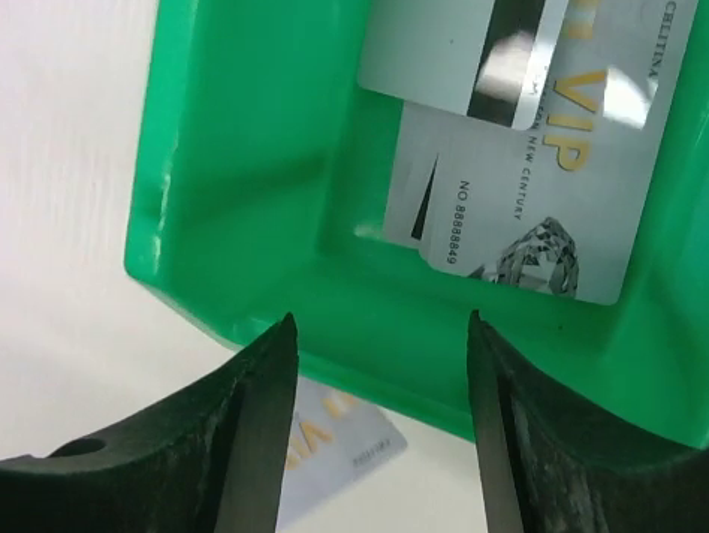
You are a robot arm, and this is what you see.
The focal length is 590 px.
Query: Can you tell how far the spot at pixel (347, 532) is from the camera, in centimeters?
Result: The camera is 22.2 centimeters from the spot at pixel (347, 532).
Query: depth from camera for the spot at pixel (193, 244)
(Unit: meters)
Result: About 0.139 meters.
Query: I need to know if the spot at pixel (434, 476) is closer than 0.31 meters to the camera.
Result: yes
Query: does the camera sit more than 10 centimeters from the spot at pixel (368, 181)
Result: yes
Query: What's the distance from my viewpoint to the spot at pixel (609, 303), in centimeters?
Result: I'd say 16.2 centimeters.
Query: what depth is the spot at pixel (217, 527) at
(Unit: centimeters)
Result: Maybe 8.6 centimeters.
